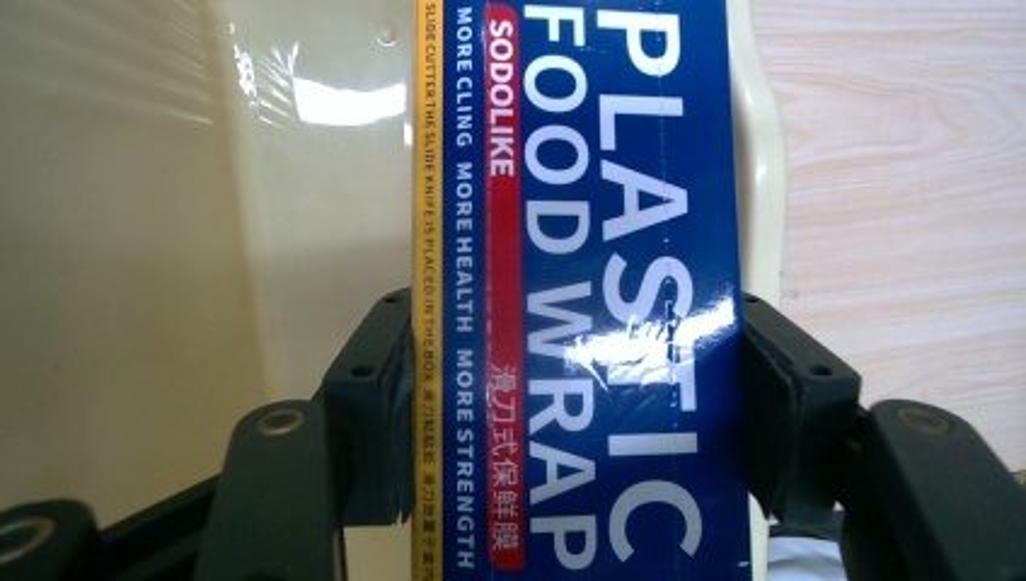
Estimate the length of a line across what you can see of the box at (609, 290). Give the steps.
Physical span ≈ 5.2 cm
Edge pixels: (414, 290), (739, 290)
Span in pixels = 739 − 414 = 325 px
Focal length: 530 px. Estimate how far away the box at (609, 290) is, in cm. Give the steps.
Depth = focal length × physical span / span in pixels = 530 × 5.2 / 325 = 8.5 cm
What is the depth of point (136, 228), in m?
0.14
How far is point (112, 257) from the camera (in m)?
0.13
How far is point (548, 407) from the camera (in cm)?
8.1
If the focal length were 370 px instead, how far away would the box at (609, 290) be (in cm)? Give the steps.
Depth = focal length × physical span / span in pixels = 370 × 5.2 / 325 = 5.9 cm
